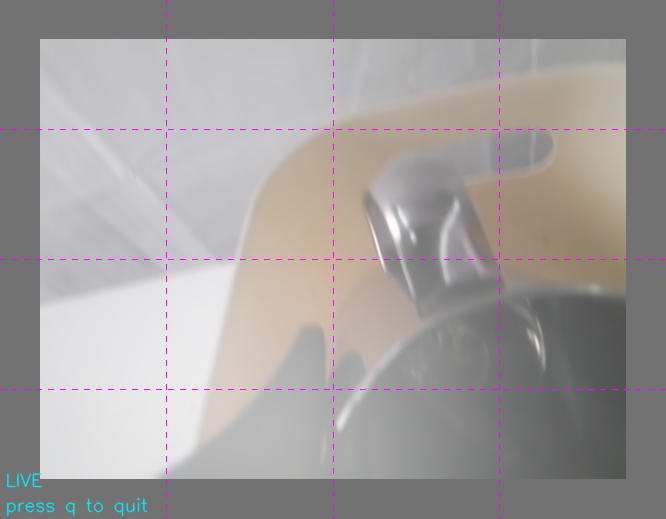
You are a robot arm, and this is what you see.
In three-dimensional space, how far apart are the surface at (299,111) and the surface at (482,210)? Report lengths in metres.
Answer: 0.163 m
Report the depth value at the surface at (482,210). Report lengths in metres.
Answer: 0.240 m
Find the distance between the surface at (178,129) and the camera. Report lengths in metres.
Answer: 0.347 m
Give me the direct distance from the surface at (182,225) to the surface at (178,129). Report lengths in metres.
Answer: 0.113 m
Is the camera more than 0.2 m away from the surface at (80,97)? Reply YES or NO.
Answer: YES
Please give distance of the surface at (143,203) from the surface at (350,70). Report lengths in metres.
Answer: 0.223 m
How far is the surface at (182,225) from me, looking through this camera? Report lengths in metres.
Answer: 0.432 m
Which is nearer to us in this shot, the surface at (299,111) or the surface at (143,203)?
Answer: the surface at (299,111)
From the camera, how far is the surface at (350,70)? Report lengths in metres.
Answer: 0.312 m
